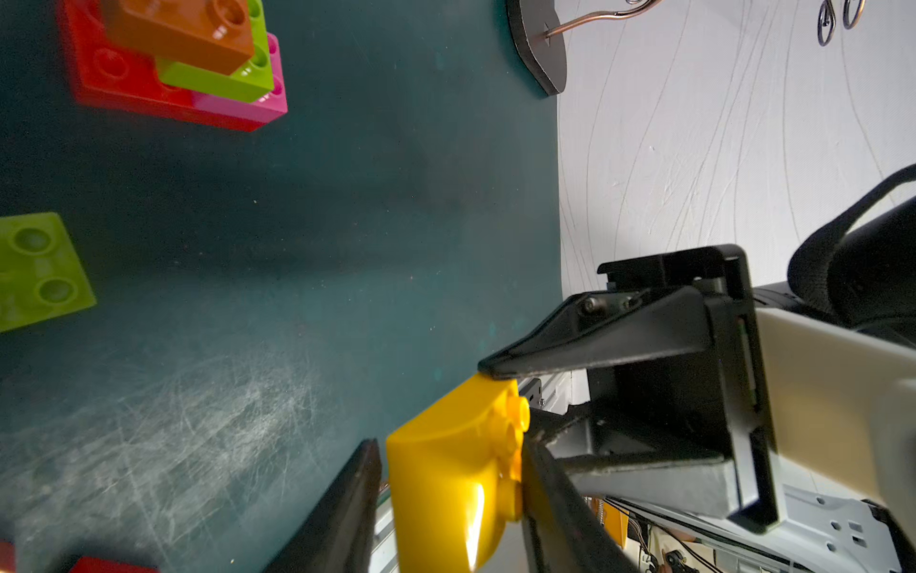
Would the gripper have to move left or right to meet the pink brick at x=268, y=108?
left

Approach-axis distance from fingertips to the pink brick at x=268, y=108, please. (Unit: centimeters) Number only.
10.1

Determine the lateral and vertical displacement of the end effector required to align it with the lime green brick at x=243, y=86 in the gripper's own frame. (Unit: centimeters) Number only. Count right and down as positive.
(-8.0, -9.4)

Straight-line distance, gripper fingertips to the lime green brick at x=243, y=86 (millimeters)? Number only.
146

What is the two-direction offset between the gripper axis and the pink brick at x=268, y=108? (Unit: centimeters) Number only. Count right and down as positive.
(-8.4, -8.7)

